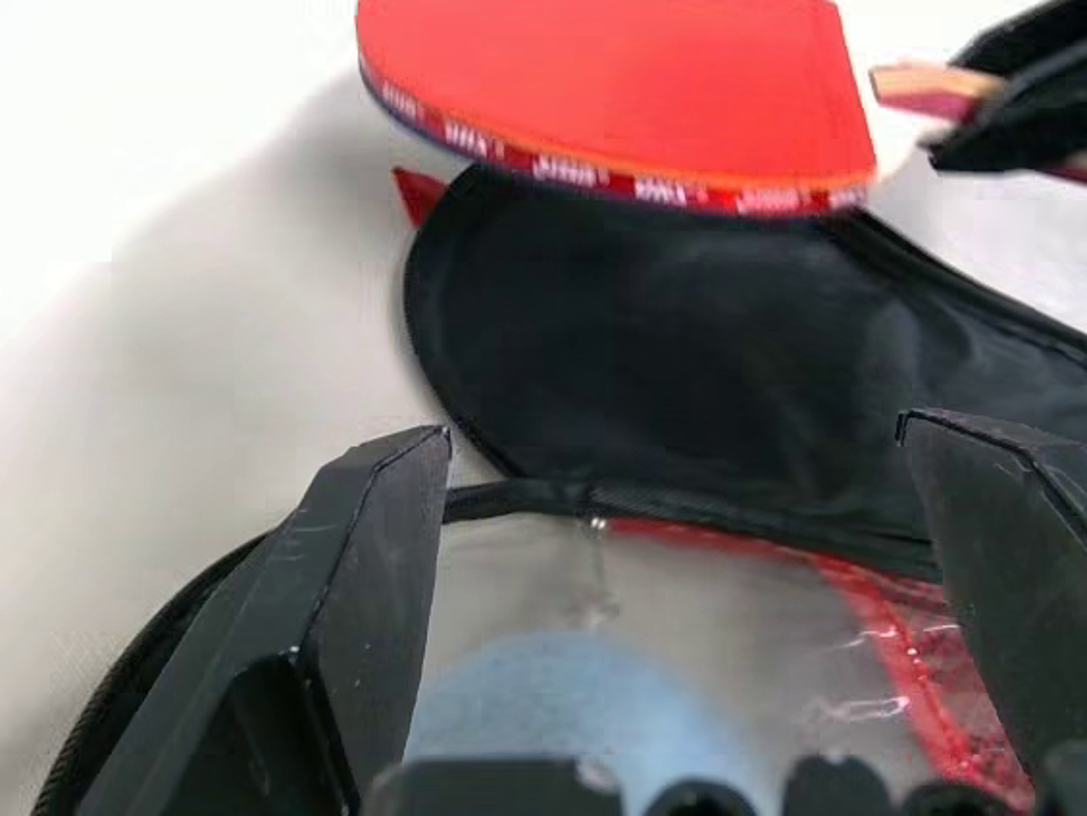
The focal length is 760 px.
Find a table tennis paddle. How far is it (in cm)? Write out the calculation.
Pixel: (597, 104)
Edge pixels: (358, 34), (862, 110)
Apparent span = √((862 - 358)² + (110 - 34)²) = 510 px
Physical span ≈ 13.3 cm
Distance from the camera = focal length × physical span / apparent span = 760 × 13.3 / 510 = 19.8 cm
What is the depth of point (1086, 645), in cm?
6.7
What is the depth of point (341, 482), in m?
0.078
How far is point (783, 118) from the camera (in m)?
0.192
